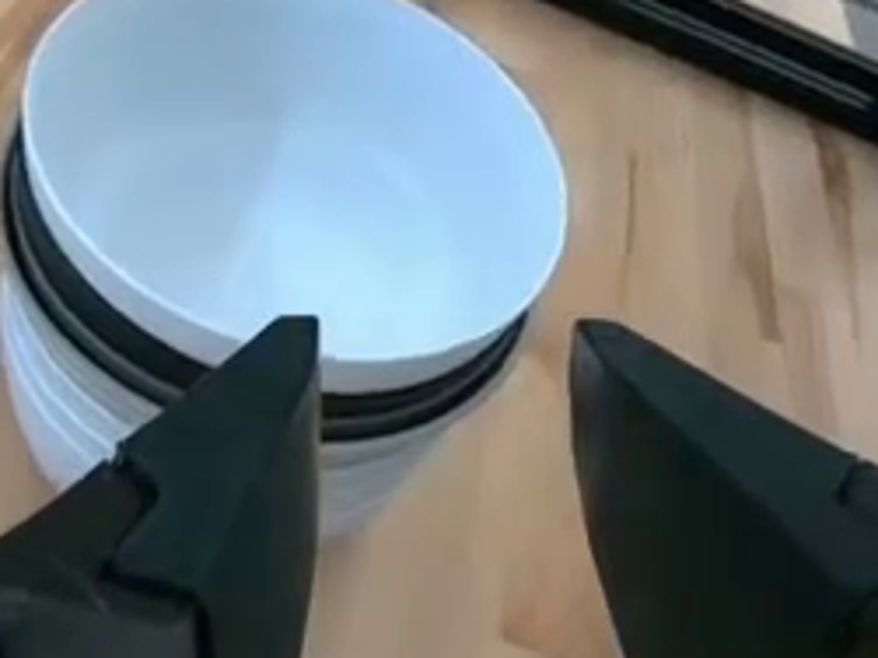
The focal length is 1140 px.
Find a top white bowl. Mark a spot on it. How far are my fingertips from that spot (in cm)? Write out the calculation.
Where the fingertips would meet: pixel (451, 367), depth ≈ 11.0 cm
Top white bowl: pixel (292, 162), depth ≈ 38.5 cm
Forward = object depth - fingertip depth = 38.5 - 11.0 = 27.5 cm
Right of the fingertips ≈ -2.8 cm
Down from the fingertips ≈ -2.1 cm
Total distance = √(forward² + right² + down²) = √(27.5² + (-2.8)² + (-2.1)²) = 27.7 cm
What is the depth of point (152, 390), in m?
0.28
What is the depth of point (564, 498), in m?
0.44
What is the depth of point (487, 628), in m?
0.39
